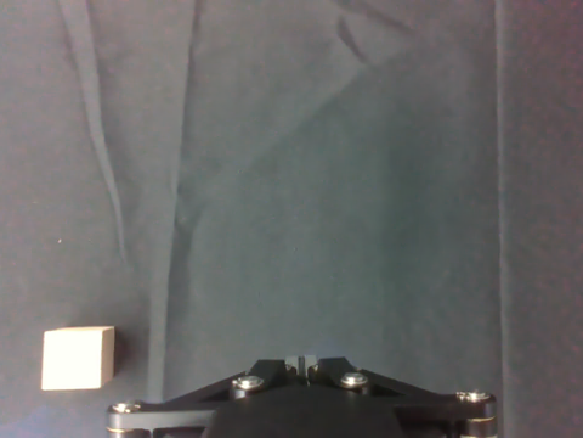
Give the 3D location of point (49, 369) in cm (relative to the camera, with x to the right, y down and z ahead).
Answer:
(-12.6, 7.8, 29.3)

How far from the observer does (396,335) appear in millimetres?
335

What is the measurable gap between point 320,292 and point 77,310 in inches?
5.59

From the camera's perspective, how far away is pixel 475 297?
13.40 inches

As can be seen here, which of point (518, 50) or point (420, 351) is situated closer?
point (420, 351)

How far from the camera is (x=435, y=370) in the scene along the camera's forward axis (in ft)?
1.096

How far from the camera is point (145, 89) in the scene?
341mm

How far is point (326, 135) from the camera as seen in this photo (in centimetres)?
34.6

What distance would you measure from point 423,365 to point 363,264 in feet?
0.233

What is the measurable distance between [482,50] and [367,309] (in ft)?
0.614

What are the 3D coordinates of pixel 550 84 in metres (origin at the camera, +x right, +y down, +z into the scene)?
(0.173, -0.089, 0.361)

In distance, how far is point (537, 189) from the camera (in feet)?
1.152

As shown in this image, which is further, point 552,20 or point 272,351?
point 552,20

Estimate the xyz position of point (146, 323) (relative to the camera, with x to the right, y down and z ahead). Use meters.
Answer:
(-0.085, 0.061, 0.326)

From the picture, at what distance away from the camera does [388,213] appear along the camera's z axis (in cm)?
34.3

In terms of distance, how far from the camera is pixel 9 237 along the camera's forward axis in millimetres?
327

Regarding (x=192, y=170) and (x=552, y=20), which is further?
(x=552, y=20)

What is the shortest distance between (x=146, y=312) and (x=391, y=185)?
16.8 centimetres

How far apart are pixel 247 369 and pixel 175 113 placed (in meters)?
0.161

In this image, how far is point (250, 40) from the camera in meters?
0.350

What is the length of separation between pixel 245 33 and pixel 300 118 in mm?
65
